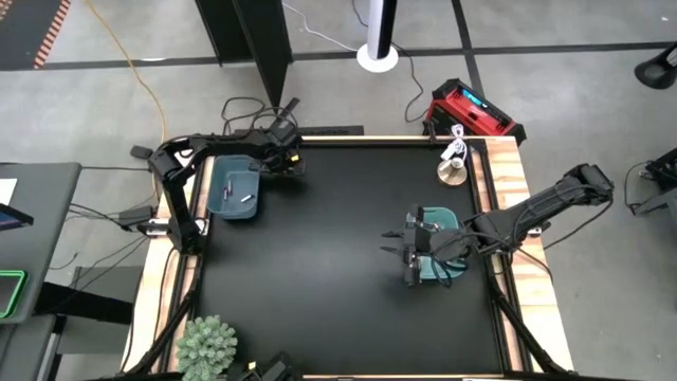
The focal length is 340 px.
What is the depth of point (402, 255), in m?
0.768
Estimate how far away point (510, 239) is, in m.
0.876
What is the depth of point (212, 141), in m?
0.760
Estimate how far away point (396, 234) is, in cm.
81.4
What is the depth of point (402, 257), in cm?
76.7
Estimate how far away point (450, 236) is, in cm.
66.1
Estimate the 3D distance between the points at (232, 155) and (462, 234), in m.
0.557
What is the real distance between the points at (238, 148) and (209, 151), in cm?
8.5
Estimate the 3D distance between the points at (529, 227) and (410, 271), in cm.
34.4
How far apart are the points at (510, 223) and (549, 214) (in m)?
0.185
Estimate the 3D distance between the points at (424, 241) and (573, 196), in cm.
30.3
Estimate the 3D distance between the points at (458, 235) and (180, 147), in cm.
63.2
